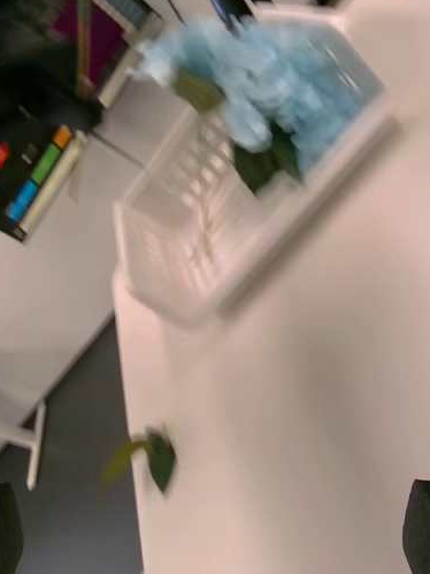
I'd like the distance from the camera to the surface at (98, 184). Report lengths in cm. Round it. 225 cm
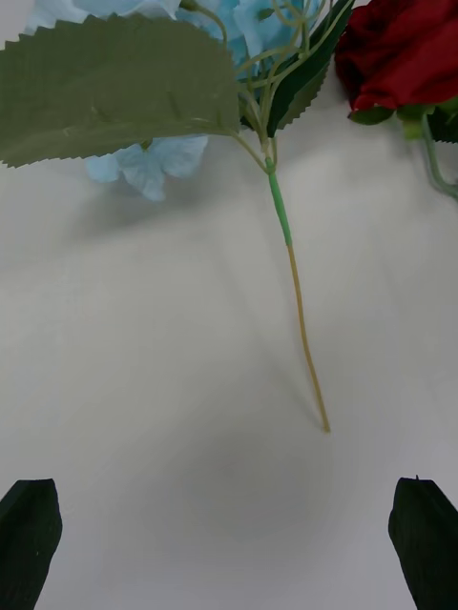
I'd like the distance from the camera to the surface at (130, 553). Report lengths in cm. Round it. 22 cm
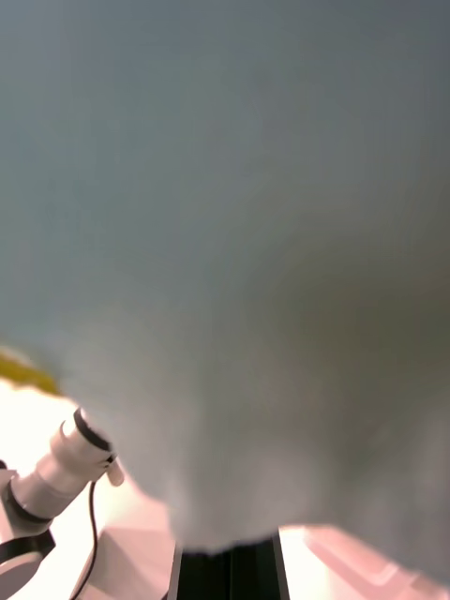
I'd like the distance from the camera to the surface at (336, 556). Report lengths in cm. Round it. 38 cm
